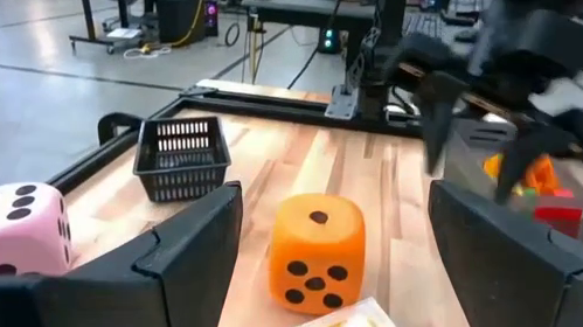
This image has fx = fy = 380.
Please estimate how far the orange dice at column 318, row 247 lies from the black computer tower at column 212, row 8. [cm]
Approx. 507.5 cm
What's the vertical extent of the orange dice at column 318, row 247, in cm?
Approx. 8.6 cm
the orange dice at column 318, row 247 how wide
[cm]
Approx. 7.7 cm
